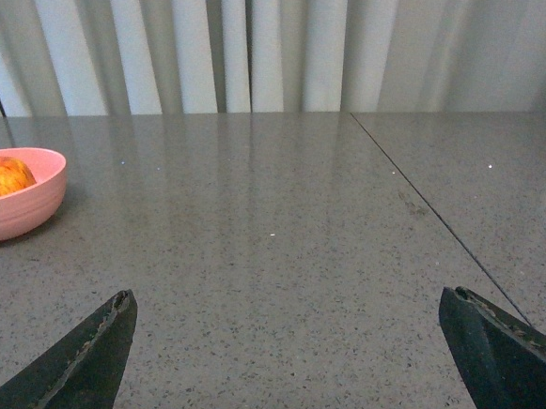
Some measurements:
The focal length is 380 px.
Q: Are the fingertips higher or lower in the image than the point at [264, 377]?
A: In the image, the fingertips appear higher than the point at [264, 377].
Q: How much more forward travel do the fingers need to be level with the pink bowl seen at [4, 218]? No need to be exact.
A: 7 inches along the approach axis.
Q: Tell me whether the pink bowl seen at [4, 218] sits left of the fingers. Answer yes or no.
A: Yes.
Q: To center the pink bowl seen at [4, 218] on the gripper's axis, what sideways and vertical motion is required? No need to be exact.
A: Shift 8 inches to the left and 3 inches down.
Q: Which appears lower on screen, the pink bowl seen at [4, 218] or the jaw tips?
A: The jaw tips are lower in the frame.
